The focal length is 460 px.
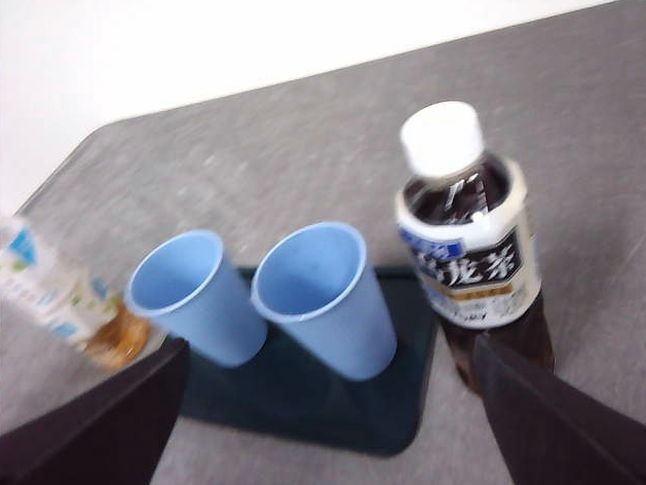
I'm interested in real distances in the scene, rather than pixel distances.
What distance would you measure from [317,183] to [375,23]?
286 mm

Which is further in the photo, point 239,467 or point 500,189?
point 239,467

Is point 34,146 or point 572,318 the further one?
point 34,146

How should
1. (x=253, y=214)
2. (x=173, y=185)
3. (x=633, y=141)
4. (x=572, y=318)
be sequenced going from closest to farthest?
(x=572, y=318) < (x=633, y=141) < (x=253, y=214) < (x=173, y=185)

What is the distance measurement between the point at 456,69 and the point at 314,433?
0.494 metres

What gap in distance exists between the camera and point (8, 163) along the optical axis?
963mm

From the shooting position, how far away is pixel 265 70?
0.787m

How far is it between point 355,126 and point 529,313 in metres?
0.422

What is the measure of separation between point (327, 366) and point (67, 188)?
2.249 feet

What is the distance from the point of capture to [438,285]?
232 millimetres

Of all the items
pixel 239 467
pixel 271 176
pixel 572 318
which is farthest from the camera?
pixel 271 176

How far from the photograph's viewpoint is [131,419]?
9.4cm

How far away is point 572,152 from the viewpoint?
0.436 metres

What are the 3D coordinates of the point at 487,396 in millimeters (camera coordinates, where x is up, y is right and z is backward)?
(-37, 40, -111)

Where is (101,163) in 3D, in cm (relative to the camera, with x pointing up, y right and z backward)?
(14.5, -40.9, -86.5)

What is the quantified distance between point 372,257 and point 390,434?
173mm

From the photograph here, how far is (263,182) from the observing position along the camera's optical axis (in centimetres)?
61.3

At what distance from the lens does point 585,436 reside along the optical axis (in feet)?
0.247

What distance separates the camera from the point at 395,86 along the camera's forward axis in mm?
645

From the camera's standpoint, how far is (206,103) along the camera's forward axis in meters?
0.868

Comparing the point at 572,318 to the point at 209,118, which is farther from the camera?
the point at 209,118

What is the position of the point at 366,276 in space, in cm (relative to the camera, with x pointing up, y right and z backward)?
(-2.2, 2.8, -29.4)

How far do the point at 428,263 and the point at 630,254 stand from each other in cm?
22.0
